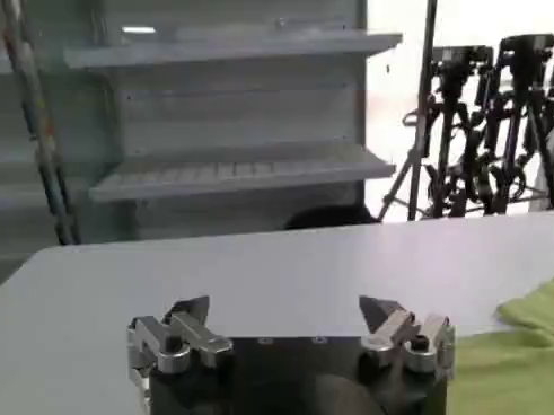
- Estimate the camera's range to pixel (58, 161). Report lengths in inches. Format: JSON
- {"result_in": 35.9}
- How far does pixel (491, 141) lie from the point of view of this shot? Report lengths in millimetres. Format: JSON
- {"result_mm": 1288}
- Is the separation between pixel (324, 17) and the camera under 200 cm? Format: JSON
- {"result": true}
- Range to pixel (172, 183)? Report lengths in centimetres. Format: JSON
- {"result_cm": 107.9}
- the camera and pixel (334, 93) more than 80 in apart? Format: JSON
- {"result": false}
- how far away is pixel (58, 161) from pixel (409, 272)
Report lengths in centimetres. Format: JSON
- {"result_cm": 86.3}
